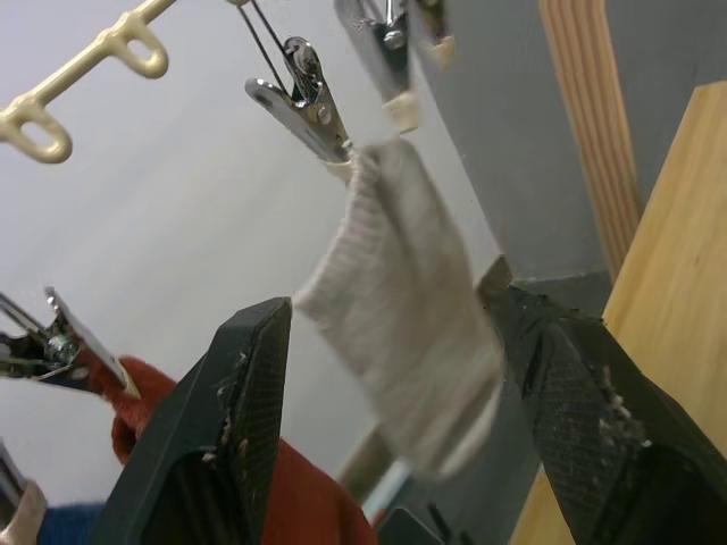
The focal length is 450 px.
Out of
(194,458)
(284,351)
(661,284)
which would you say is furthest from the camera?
(661,284)

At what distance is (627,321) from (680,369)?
0.154 feet

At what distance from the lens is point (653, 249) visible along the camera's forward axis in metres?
0.322

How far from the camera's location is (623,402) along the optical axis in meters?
0.062

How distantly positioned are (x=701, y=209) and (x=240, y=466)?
0.383 m

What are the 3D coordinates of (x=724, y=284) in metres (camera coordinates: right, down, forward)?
(0.228, 0.011, 0.277)

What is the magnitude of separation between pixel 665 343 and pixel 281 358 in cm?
26.9

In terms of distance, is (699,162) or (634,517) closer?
(634,517)

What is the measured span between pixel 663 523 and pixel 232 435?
0.060m

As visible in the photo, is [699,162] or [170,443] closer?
[170,443]

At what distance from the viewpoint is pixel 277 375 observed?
86 millimetres

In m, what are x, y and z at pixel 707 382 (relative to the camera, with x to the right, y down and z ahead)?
(0.188, 0.062, 0.239)

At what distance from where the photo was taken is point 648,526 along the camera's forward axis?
0.061 meters

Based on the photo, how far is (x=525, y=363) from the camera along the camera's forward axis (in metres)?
0.087

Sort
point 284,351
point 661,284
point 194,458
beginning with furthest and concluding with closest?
point 661,284 > point 284,351 > point 194,458

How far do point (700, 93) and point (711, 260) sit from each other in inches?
8.95

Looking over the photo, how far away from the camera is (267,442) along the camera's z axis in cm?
7.6

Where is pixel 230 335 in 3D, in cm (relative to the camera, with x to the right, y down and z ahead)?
(-2.3, 1.2, 7.7)

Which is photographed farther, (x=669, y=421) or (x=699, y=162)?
(x=699, y=162)

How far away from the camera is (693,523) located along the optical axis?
57 mm

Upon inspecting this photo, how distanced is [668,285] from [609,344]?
0.911ft

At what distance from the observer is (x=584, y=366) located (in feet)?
0.220

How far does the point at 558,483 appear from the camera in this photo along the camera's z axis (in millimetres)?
77
